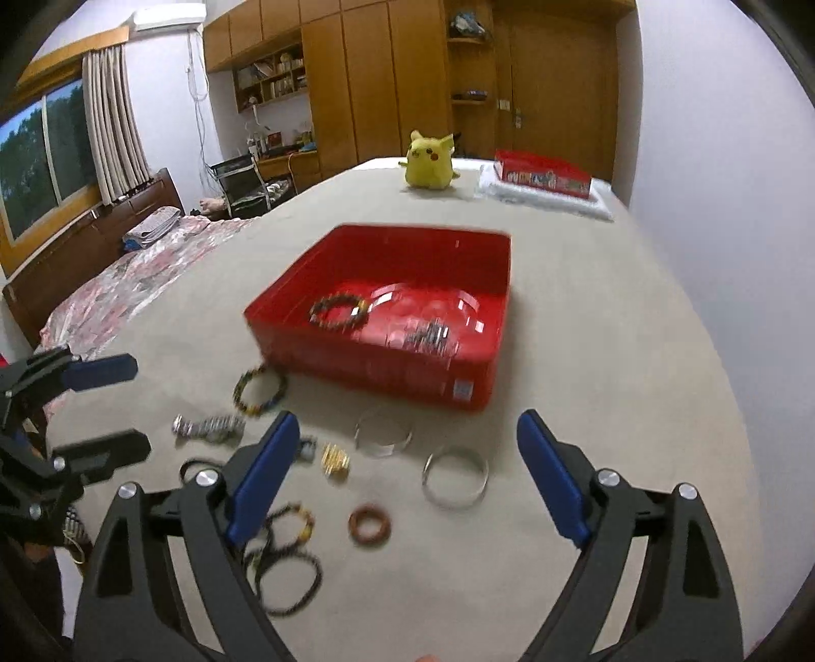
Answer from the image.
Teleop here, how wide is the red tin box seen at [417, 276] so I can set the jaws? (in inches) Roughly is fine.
The width of the red tin box seen at [417, 276] is 11 in.
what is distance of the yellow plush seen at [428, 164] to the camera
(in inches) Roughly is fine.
The yellow plush seen at [428, 164] has a depth from the camera of 27 in.
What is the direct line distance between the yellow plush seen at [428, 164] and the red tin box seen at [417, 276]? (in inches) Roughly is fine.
The Euclidean distance from the yellow plush seen at [428, 164] to the red tin box seen at [417, 276] measures 17 in.
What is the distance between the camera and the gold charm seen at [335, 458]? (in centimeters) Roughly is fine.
The camera sees the gold charm seen at [335, 458] at a depth of 23 cm.
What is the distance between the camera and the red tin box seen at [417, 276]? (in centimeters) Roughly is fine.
Looking through the camera, the red tin box seen at [417, 276] is about 43 cm away.
